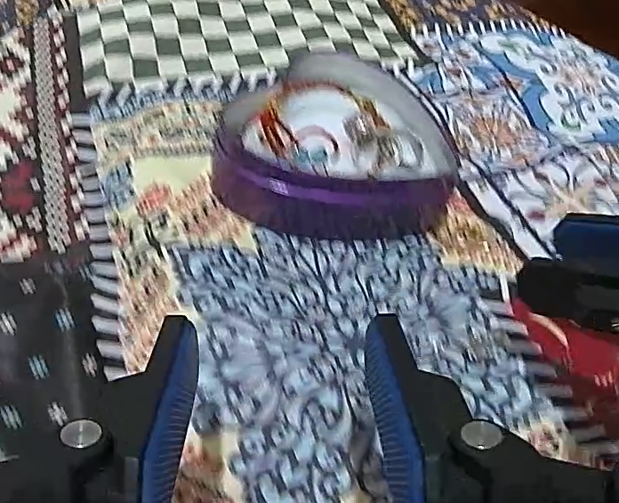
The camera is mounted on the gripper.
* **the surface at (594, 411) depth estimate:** 17 centimeters
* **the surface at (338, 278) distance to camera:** 21 centimeters
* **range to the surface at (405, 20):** 35 centimeters
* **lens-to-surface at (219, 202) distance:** 22 centimeters
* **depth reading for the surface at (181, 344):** 11 centimeters
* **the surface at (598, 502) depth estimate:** 7 centimeters
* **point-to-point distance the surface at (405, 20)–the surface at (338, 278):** 23 centimeters
